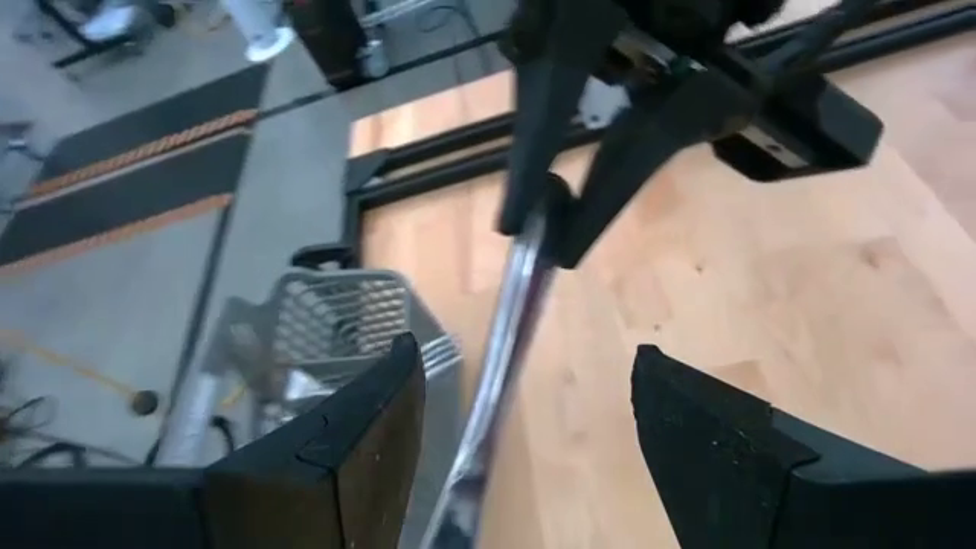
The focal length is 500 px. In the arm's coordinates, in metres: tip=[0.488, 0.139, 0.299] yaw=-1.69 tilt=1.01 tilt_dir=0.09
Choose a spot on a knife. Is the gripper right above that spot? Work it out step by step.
Knife: pixel (511, 327)
Going straight down, the gripper lands at: (644, 547)
Error right in the picture ≈ -0.015 m
Error up in the picture ≈ 0.030 m
Picture right, in the arm's axes = (cos(yaw), sin(yaw)) = (cos(-1.69), sin(-1.69)) = (-0.119, -0.993)
Picture up, in the arm's axes = (-sin(yaw), cos(yaw)) = (0.993, -0.119)
Move = error right × picture right + error up × picture up = -0.015 × (-0.119, -0.993) + 0.030 × (0.993, -0.119) = (0.032, 0.011) m
New position = tip + move = (0.488, 0.139) + (0.032, 0.011) = (0.520, 0.150) m
Distance to move = √(0.032² + 0.011²) = 0.034 m
Lined up (within 0.02 m)? 0.034 ≥ 0.02, so no
